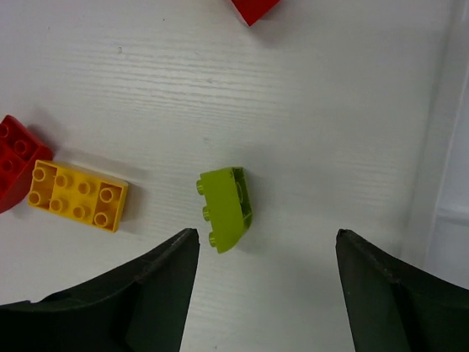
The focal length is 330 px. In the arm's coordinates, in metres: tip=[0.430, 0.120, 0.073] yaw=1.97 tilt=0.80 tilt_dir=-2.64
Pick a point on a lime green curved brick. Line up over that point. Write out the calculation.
Lime green curved brick: at (228, 210)
Going straight down, the gripper lands at: (278, 216)
Gap right in the image ≈ -0.025 m
Gap up in the image ≈ 0.007 m
Image right, in the arm's axes = (cos(yaw), sin(yaw)) = (cos(1.97), sin(1.97)) = (-0.389, 0.921)
Image up, in the arm's axes = (-sin(yaw), cos(yaw)) = (-0.921, -0.389)
Move = gap right · image right + gap up · image up = -0.025 · (-0.389, 0.921) + 0.007 · (-0.921, -0.389) = (0.003, -0.026) m
Target = tip + move = (0.430, 0.120) + (0.003, -0.026) = (0.433, 0.094) m
Distance to move = √(0.003² + (-0.026)²) = 0.026 m
Lined up to begin with (within 0.02 m)? 0.026 ≥ 0.02, so no
